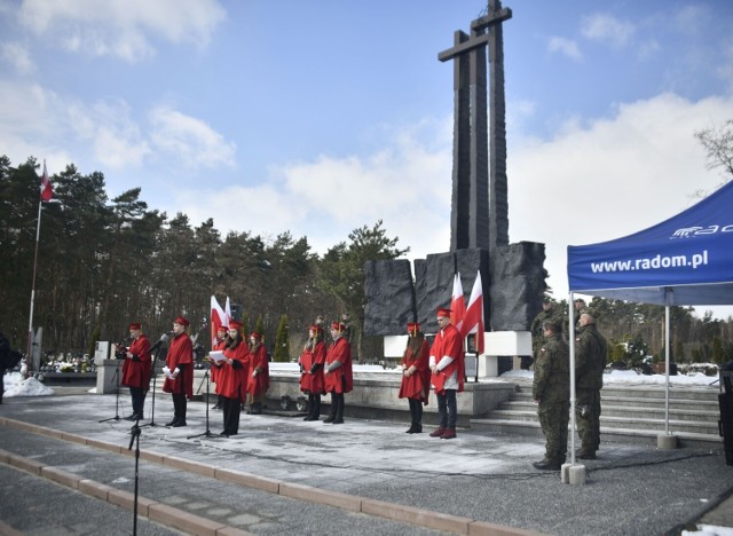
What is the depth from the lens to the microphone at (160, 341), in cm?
778.9
